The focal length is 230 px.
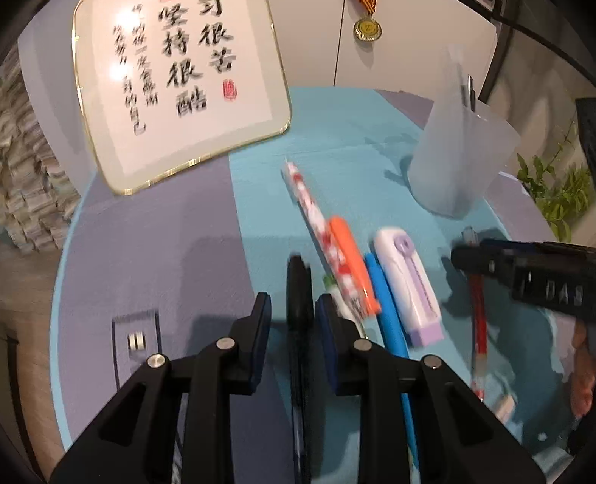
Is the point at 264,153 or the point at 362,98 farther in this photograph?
the point at 362,98

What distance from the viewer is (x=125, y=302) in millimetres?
118

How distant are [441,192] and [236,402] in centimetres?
20.3

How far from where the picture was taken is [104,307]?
0.11m

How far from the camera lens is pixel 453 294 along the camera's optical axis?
0.14m

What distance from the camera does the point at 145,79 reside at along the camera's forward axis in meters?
0.13

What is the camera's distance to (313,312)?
12.1 cm

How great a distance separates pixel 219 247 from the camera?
14.5 cm

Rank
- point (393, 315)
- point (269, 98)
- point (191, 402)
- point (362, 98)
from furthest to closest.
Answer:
point (362, 98) > point (269, 98) > point (393, 315) > point (191, 402)

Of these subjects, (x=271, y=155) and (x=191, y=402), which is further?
(x=271, y=155)

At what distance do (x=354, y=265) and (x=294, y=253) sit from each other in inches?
1.54

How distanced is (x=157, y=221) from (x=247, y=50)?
0.571ft

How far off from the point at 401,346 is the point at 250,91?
0.23 m

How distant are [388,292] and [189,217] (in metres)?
0.14

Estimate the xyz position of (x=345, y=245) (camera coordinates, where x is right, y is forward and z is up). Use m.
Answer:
(0.029, 0.136, -0.002)

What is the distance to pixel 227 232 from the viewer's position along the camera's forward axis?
153mm

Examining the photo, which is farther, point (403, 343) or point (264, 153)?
point (264, 153)

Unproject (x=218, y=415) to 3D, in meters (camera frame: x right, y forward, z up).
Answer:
(-0.022, 0.047, -0.047)

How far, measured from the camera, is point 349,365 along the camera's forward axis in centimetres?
7.0

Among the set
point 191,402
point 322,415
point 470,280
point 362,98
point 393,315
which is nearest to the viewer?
point 191,402

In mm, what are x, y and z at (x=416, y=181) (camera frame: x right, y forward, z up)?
(103, 177, 53)

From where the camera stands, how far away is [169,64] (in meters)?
0.13

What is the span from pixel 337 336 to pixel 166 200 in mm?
164
